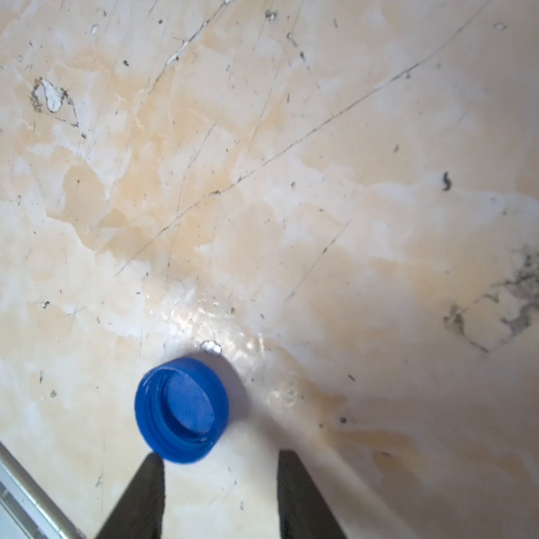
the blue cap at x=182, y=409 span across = 1.3 in
